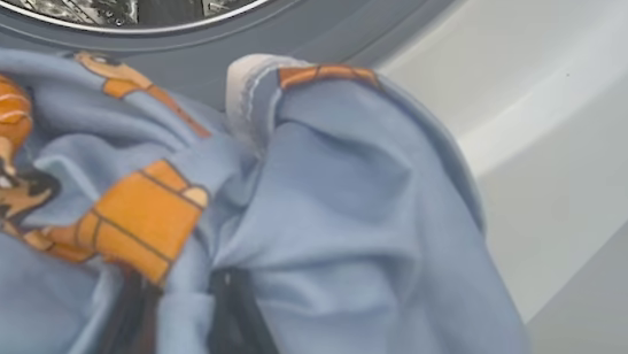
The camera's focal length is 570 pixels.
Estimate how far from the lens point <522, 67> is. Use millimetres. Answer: 273
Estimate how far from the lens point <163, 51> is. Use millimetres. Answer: 265
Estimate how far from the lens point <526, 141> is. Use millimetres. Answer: 289
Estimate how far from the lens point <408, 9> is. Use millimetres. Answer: 235
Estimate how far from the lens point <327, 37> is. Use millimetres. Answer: 245
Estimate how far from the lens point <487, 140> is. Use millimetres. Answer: 290
